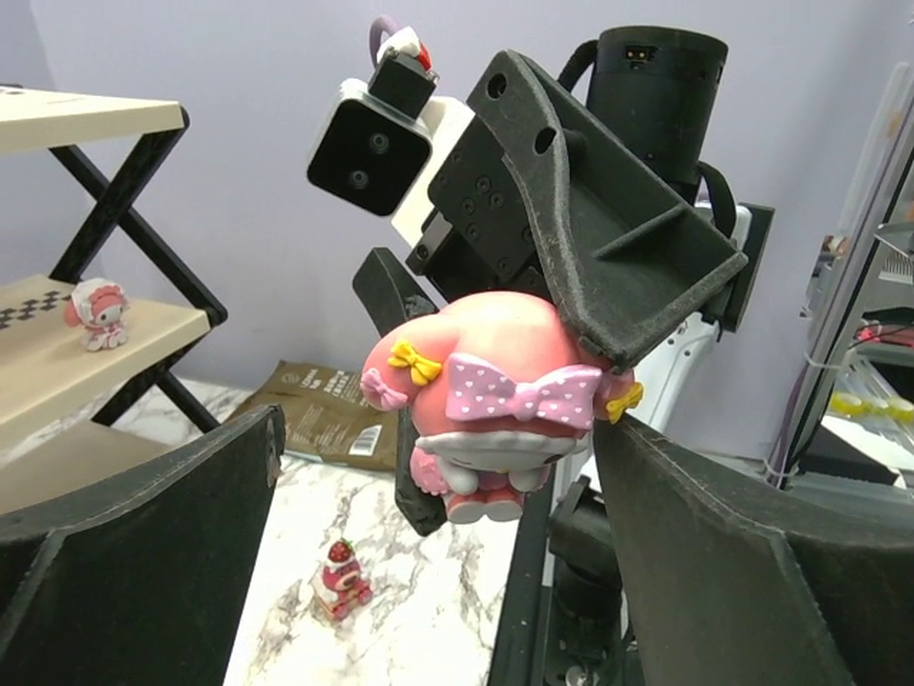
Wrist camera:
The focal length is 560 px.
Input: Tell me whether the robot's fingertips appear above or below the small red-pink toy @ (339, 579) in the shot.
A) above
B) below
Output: A) above
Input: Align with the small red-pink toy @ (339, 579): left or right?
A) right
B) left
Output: B) left
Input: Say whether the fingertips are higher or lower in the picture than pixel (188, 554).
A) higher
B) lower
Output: A) higher
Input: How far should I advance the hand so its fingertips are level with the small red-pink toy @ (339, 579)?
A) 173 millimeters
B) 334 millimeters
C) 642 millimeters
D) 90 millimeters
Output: D) 90 millimeters
